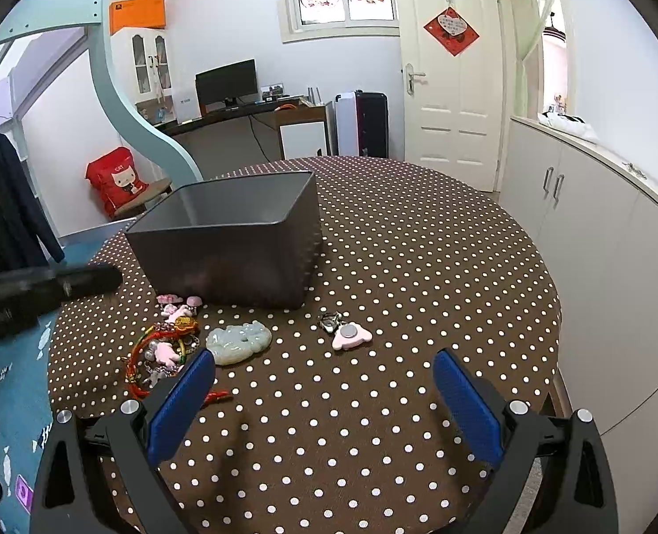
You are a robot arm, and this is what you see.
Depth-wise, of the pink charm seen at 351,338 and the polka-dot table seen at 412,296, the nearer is the pink charm.
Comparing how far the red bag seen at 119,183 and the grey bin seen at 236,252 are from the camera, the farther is the red bag.
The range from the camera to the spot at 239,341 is 15.9 cm.
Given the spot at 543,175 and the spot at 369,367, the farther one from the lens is the spot at 543,175.
